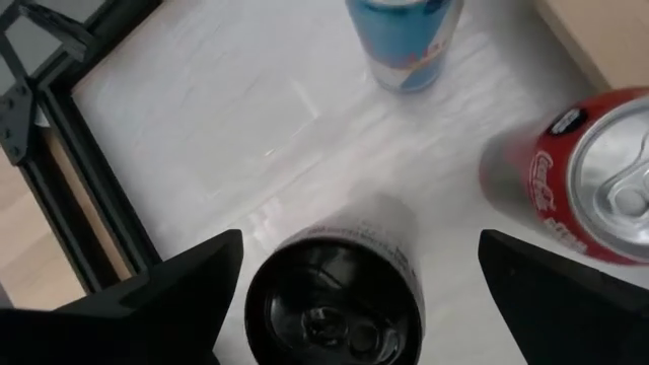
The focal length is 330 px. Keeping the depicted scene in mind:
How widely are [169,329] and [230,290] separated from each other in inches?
1.18

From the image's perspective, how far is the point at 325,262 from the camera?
98mm

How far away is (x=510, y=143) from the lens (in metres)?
0.174

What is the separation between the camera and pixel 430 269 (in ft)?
0.784

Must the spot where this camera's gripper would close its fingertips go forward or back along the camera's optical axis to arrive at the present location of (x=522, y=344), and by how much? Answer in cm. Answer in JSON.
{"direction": "back", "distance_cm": 2.4}

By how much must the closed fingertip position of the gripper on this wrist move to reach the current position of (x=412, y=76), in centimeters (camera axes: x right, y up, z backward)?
(4.0, 8.3, -8.2)

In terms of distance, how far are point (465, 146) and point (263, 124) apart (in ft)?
0.509

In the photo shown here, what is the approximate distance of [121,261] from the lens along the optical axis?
307mm

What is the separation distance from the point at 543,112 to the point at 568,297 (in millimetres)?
188

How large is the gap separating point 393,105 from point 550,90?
102 millimetres

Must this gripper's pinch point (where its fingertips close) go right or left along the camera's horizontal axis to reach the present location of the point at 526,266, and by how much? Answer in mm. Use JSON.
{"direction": "right", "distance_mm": 41}

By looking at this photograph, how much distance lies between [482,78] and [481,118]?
0.027 meters

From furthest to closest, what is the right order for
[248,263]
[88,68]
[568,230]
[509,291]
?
[88,68] > [248,263] > [568,230] > [509,291]

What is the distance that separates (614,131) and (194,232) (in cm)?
28.4

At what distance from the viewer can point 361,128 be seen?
24.7cm

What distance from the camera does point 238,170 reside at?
0.274m

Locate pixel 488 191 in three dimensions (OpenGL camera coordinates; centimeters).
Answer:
(11.0, -0.3, -22.3)

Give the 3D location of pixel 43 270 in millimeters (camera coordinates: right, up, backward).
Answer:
(-290, -86, -331)

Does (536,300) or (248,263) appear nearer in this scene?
(536,300)

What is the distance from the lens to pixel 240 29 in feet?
0.872

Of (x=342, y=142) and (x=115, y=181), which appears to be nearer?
(x=342, y=142)

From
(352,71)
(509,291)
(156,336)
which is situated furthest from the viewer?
(352,71)

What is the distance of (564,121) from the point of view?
11.9cm

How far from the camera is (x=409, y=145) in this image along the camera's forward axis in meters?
0.239

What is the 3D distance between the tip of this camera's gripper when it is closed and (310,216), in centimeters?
15.2

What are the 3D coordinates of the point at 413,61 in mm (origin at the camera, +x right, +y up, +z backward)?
(43, 63, -164)

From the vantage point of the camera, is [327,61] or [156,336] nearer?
[156,336]
